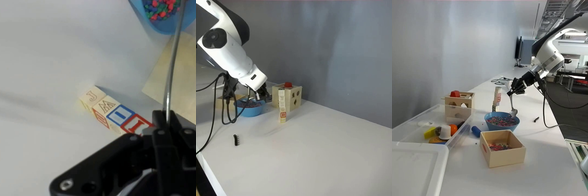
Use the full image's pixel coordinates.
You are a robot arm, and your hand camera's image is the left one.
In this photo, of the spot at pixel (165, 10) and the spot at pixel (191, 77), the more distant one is the spot at pixel (191, 77).
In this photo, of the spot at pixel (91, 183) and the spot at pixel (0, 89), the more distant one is the spot at pixel (0, 89).
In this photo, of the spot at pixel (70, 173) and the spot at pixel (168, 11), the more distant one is the spot at pixel (168, 11).
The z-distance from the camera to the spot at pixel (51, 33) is 0.226 m.
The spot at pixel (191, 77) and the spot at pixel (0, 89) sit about 0.291 m from each other.
